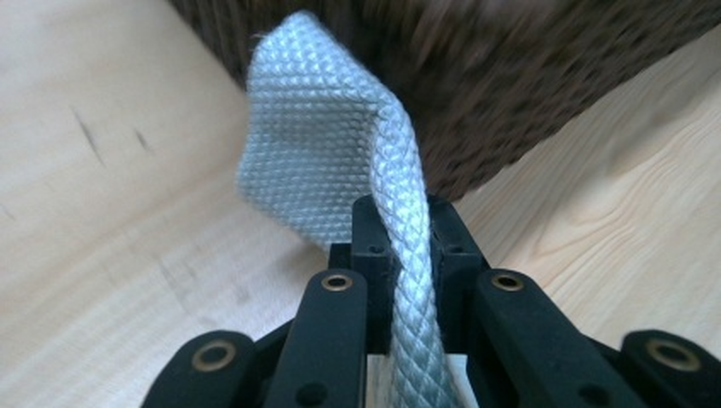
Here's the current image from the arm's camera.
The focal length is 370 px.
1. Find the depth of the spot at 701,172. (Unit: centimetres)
About 20.4 centimetres.
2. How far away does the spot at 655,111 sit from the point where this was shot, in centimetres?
About 22.4 centimetres.
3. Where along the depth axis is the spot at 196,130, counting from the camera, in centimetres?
About 19.4 centimetres.
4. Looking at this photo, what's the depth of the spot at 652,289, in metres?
About 0.170 metres.
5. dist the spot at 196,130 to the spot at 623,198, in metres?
About 0.228 metres.
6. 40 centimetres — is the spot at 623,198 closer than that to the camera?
Yes.
